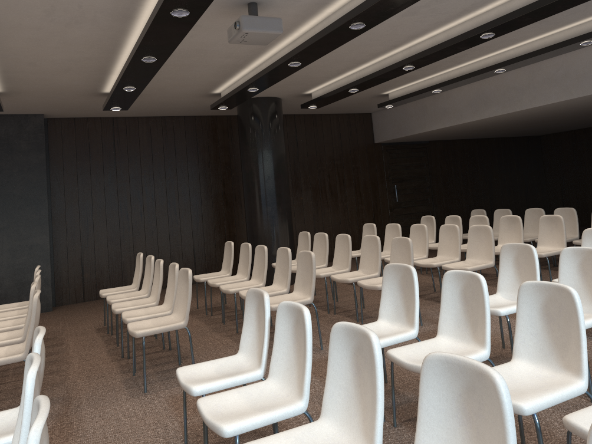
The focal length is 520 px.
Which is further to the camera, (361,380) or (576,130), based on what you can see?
(576,130)

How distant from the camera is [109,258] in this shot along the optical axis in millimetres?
9171

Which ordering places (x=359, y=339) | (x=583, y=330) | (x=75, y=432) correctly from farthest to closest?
(x=75, y=432) > (x=583, y=330) > (x=359, y=339)

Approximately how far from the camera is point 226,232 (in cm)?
1008

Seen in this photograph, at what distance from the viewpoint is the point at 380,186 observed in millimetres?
11637

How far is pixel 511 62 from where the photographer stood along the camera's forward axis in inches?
260

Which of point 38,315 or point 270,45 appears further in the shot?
point 270,45

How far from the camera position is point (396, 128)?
1079cm

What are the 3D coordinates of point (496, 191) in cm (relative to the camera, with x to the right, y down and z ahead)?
(510, -77, 1318)

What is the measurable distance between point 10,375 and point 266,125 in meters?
5.02

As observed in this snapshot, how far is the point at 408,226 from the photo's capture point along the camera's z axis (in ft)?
39.5

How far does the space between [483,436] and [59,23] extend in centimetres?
444

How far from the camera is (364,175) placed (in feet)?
37.6

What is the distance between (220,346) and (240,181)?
5.09 metres

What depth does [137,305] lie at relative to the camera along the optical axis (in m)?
5.59

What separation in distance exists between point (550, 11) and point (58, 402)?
17.7 feet

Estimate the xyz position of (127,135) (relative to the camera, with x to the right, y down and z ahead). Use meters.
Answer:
(-3.06, -1.55, 9.24)

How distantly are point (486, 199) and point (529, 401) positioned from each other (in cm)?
1135

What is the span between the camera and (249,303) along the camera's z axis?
3.50m

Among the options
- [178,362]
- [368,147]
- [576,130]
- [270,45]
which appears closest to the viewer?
[178,362]

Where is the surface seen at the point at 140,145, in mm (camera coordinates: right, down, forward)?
(-2847, -1381, 9337)

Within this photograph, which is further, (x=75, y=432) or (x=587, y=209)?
(x=587, y=209)

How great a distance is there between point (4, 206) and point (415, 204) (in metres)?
8.35
